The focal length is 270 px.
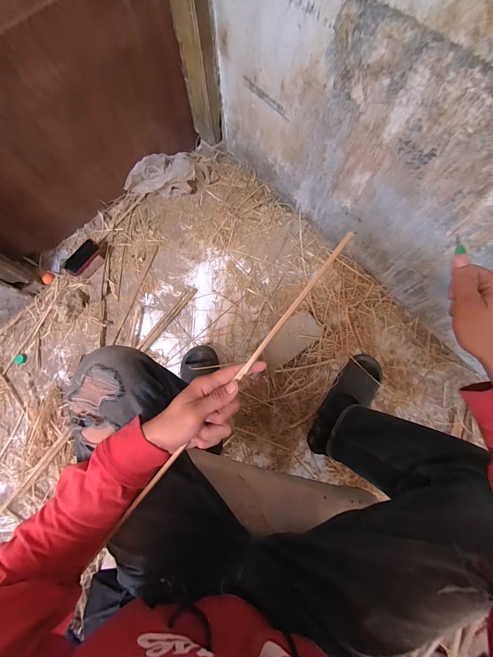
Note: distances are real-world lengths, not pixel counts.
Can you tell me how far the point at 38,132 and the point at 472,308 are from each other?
1030 mm

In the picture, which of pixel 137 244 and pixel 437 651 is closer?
pixel 437 651

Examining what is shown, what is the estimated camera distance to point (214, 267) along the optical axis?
3.135 feet

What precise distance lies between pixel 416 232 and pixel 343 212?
0.225 m

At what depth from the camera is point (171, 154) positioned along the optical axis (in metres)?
1.031

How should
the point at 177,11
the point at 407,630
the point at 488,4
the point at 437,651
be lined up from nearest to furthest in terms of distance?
the point at 407,630, the point at 488,4, the point at 437,651, the point at 177,11

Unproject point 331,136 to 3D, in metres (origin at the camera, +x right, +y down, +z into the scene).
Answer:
(0.215, -0.488, 0.679)

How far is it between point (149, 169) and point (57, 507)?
1.025 metres

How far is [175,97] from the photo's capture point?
2.949 ft

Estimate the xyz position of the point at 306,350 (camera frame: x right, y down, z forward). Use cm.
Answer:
(18.6, 6.9, 83.1)

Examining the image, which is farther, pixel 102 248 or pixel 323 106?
pixel 102 248

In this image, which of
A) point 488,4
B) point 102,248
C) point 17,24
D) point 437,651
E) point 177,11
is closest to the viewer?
point 488,4

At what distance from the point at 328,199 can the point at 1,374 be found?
1189 mm

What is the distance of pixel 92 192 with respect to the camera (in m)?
0.925

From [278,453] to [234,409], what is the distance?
1.804 feet

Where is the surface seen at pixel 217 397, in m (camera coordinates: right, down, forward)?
(-0.036, 0.085, 0.327)

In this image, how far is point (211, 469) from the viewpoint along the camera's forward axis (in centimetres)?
56.6

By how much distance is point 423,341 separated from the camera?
34.19 inches

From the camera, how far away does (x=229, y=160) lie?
1.060 meters

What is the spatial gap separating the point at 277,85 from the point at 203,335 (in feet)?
2.384

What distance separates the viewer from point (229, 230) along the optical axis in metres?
0.966

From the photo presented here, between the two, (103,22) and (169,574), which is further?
(103,22)

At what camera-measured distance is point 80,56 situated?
657 mm
